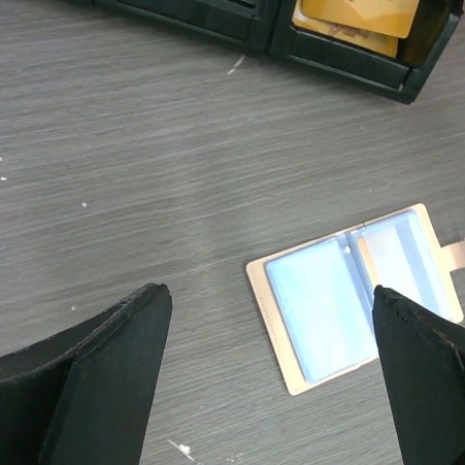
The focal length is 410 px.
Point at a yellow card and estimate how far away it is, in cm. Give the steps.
Position in the image: (385, 14)
Edge pixels: (306, 16), (413, 16)
Apparent span = 413 - 306 = 107 px
True span ≈ 8.1 cm
Distance = focal length × true span / apparent span = 410 × 8.1 / 107 = 31.0 cm
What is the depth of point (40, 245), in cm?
27.6
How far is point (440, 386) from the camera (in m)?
0.088
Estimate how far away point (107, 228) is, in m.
0.286
